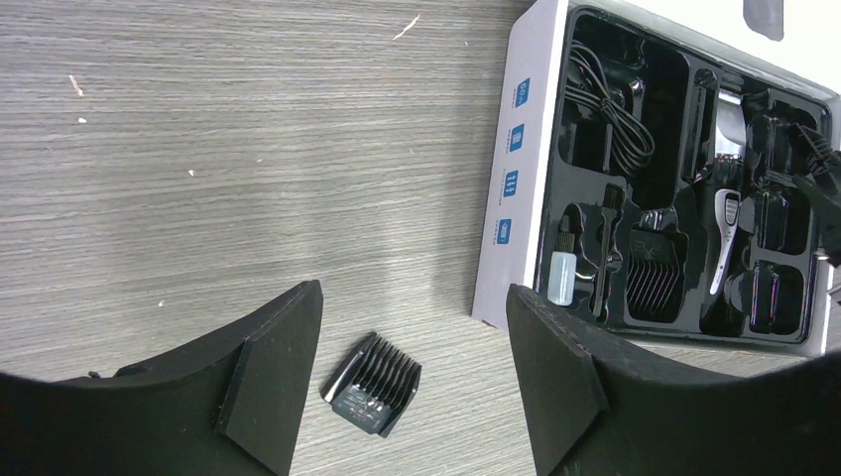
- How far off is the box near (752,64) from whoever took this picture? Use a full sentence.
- The distance between the lens and the box is 30.5 centimeters.
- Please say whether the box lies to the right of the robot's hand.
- Yes
